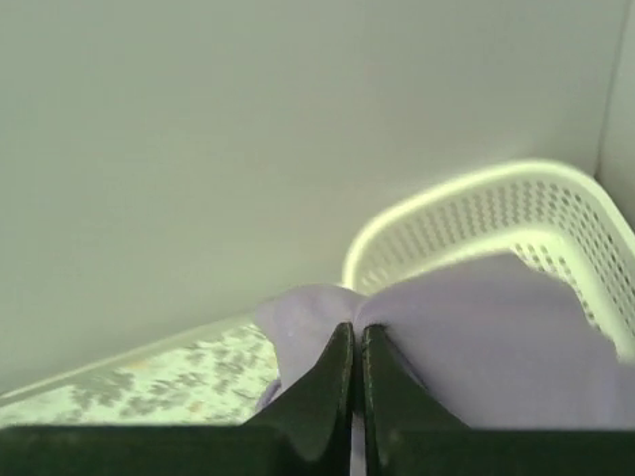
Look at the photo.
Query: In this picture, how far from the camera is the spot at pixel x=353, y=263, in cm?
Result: 48.0 centimeters
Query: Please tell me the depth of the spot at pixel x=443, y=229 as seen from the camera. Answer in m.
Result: 0.510 meters
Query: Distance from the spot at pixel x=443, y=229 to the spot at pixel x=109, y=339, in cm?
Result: 39.0 centimeters
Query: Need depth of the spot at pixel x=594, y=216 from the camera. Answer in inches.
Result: 17.5 inches
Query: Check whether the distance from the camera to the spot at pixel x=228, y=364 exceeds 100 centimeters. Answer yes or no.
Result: no
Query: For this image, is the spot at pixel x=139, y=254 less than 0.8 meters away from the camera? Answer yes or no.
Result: yes
